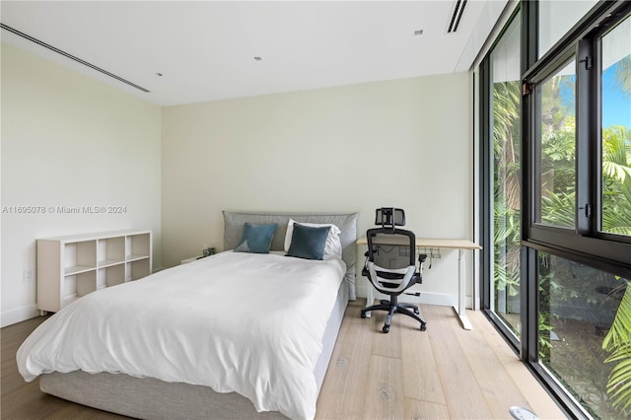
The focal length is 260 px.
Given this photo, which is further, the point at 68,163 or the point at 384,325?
the point at 68,163

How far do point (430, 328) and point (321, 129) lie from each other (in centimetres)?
259

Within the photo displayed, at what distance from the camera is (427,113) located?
3145 mm

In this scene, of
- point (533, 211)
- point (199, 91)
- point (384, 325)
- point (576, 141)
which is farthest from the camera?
point (199, 91)

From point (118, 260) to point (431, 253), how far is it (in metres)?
3.88

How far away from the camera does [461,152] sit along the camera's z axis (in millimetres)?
3059

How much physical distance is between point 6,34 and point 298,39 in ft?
8.58

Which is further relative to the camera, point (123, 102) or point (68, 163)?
point (123, 102)

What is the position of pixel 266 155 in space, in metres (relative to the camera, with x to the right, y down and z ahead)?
(-0.68, -0.76, 3.68)

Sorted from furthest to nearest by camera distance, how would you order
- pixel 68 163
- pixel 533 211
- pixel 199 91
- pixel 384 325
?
pixel 199 91 → pixel 68 163 → pixel 384 325 → pixel 533 211

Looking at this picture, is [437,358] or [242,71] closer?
[437,358]

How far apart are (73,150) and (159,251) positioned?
1779 mm

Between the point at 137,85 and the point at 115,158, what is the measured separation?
997mm

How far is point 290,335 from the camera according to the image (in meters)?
1.28

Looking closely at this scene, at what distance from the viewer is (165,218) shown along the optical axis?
4172 millimetres

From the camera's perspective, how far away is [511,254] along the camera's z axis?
2344 mm

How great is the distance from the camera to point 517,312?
224cm

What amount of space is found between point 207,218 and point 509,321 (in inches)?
151

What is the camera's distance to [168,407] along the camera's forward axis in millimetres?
1382

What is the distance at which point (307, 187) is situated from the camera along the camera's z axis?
3.52 m

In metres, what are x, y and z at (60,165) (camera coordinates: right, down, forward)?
(-2.83, -0.50, 2.94)

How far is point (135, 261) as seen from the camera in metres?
3.68

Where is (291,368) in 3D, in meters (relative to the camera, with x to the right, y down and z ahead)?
(-0.11, 0.73, 1.21)
